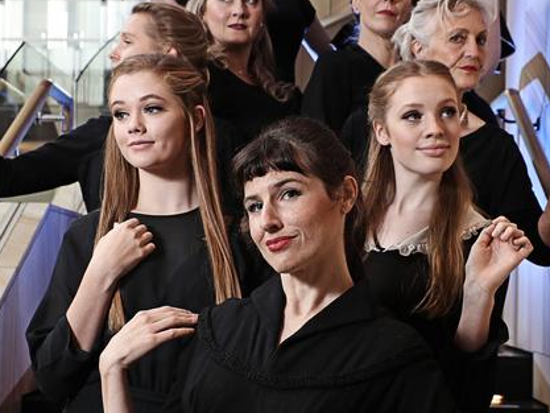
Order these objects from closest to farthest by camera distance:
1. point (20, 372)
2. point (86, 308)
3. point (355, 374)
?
point (355, 374), point (86, 308), point (20, 372)

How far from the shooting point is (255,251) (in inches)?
85.0

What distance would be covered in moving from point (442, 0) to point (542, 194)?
2.44 metres

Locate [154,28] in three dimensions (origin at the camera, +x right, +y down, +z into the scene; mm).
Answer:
(-297, -441, 2690)

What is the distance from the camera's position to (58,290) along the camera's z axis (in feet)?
7.03

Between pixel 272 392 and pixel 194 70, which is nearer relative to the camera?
pixel 272 392

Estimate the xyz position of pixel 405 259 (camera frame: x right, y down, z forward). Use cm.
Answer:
(26, 11, 217)

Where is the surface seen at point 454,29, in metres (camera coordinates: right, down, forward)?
(0.47, -0.47, 2.86)

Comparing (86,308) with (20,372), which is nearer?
(86,308)

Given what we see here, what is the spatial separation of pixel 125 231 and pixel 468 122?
1103 mm

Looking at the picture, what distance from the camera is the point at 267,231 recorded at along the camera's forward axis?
173 centimetres

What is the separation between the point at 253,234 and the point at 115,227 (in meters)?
0.42

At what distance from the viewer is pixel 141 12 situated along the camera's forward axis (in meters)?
2.74

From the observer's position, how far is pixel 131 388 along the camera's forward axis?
2.06 meters

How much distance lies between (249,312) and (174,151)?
0.52 meters

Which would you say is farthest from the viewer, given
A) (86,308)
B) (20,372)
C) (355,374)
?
(20,372)

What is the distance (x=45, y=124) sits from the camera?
5695 millimetres

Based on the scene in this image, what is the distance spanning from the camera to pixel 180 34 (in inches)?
105

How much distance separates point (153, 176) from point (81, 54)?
7.39 metres

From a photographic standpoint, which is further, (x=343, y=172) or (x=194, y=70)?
(x=194, y=70)

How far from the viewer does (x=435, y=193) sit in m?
2.24

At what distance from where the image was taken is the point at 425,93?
223 cm

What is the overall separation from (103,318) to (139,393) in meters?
0.16
